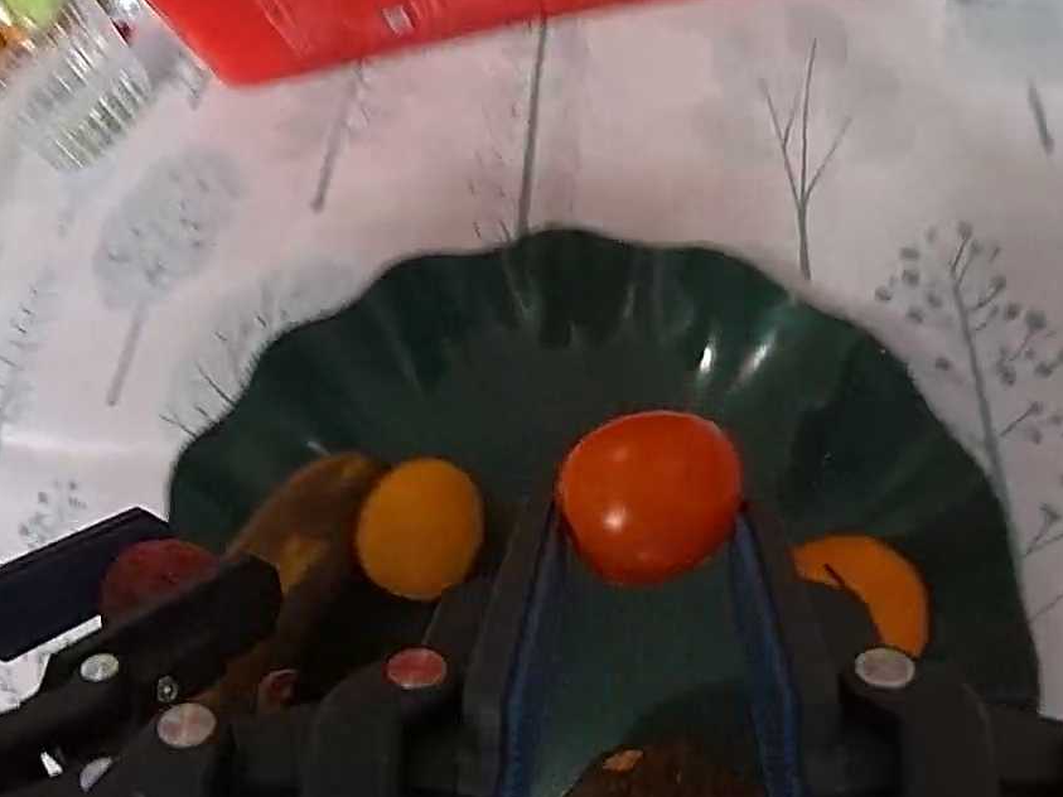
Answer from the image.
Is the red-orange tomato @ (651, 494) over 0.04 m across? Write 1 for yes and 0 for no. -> 0
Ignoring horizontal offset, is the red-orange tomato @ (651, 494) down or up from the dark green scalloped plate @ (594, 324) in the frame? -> Down
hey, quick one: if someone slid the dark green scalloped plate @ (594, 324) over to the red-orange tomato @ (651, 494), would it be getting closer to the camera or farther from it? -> Closer
